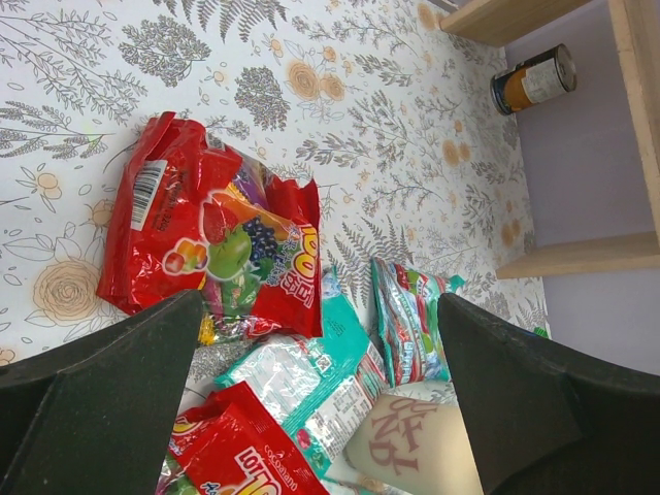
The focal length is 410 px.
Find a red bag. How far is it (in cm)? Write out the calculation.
Pixel: (187, 231)
Opposite edges: (115, 206), (317, 245)
Apparent size = √((317 − 115)² + (245 − 206)²) = 206 px
True size ≈ 13.9 cm
Depth = focal length × true size / apparent size = 410 × 13.9 / 206 = 27.7 cm
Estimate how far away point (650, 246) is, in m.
0.521
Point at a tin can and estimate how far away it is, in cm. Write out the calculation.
Pixel: (547, 76)
Opposite edges: (525, 61), (541, 101)
Apparent size = √((541 − 525)² + (101 − 61)²) = 43 px
True size ≈ 6.9 cm
Depth = focal length × true size / apparent size = 410 × 6.9 / 43 = 65.8 cm
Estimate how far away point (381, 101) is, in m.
0.487
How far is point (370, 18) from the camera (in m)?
0.496
